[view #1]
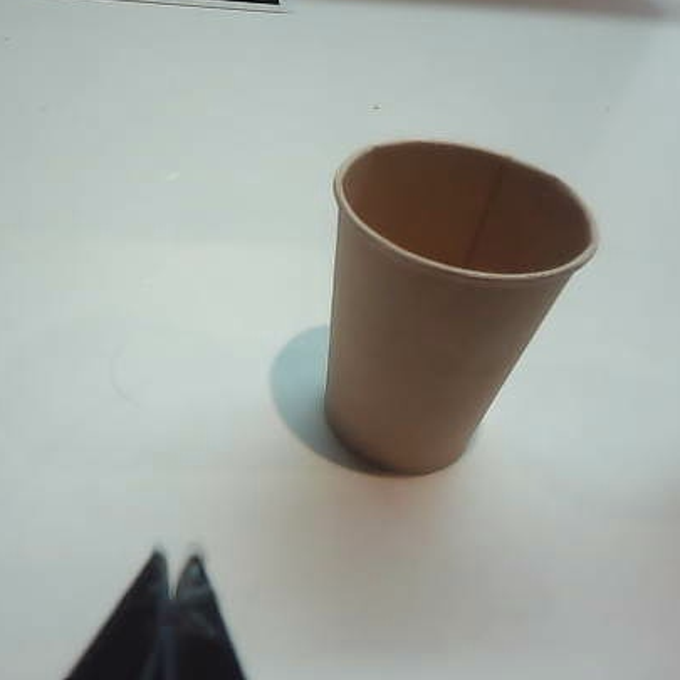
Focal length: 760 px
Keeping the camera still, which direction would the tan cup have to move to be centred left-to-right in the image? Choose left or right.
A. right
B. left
B
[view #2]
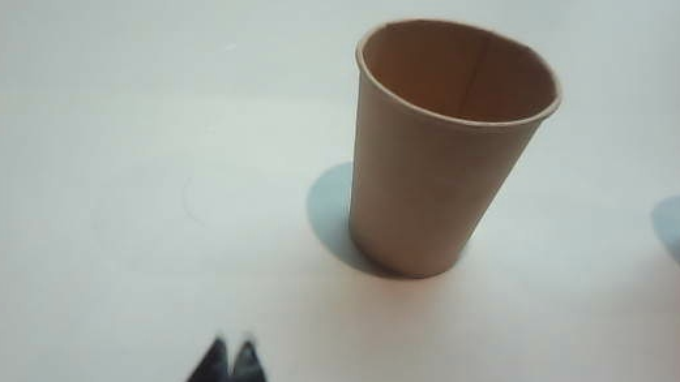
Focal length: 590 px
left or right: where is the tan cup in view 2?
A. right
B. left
A
